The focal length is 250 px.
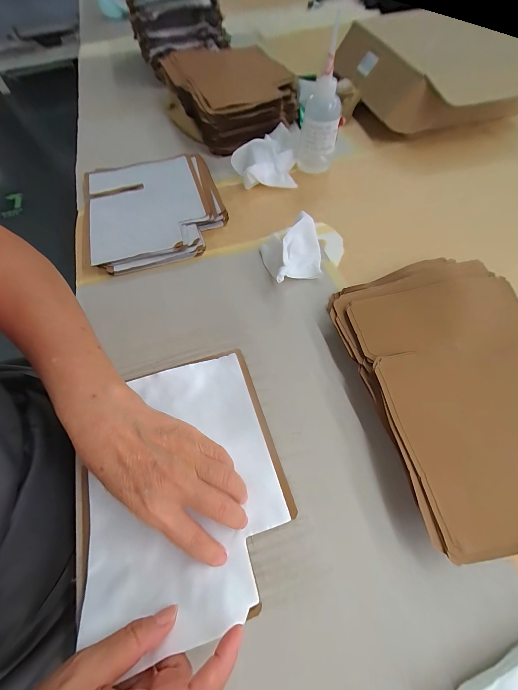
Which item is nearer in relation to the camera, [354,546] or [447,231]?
[354,546]

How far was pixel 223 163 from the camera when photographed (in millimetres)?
502

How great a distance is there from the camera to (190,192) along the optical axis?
0.438m

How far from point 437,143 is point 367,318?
48.9 cm

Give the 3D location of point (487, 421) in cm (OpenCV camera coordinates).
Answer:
(22.1, 7.7, 24.1)

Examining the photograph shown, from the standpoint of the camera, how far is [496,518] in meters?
0.202

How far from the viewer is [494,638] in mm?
183

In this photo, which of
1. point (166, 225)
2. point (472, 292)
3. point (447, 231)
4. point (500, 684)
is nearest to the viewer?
point (500, 684)

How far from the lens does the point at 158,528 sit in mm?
182

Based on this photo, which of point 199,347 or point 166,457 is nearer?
point 166,457

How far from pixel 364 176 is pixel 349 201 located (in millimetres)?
67

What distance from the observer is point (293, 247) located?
36.5 cm

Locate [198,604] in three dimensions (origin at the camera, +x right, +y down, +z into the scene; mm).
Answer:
(-49, 211, 188)

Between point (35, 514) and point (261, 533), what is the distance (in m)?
0.225

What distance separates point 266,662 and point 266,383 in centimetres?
23.2

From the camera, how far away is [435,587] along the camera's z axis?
0.201 m

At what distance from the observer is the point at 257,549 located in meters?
0.216

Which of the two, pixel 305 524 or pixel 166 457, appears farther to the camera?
pixel 305 524

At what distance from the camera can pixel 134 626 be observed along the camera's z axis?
0.537 feet

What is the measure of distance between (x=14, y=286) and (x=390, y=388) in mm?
365

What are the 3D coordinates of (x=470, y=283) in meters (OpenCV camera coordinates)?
(0.248, -0.070, 0.305)

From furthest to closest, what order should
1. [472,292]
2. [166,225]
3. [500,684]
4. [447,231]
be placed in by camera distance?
[447,231]
[166,225]
[472,292]
[500,684]

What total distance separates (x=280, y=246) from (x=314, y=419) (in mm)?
256
